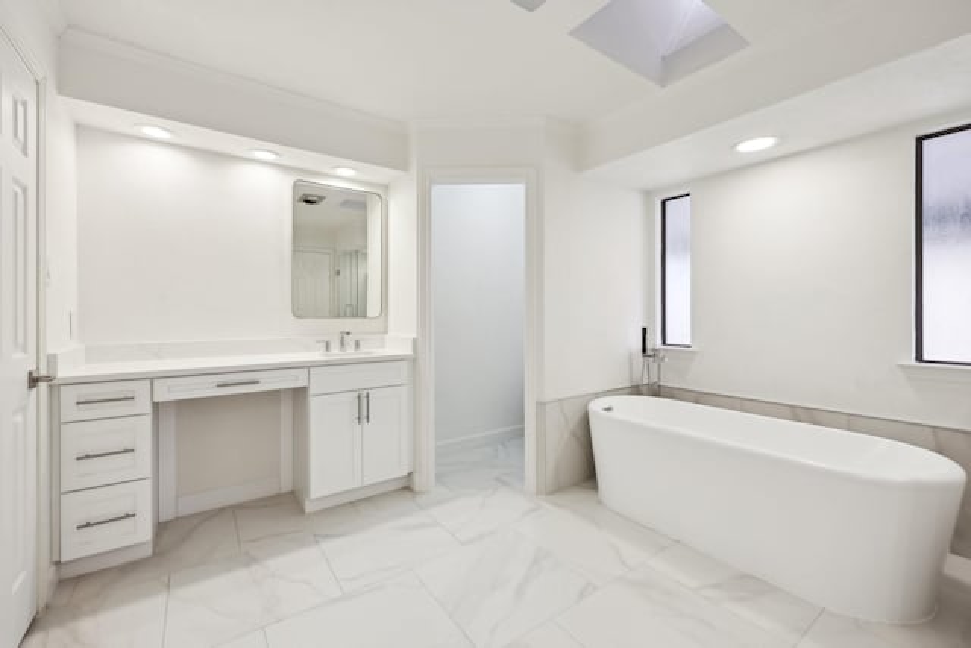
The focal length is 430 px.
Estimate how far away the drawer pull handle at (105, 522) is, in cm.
193.1
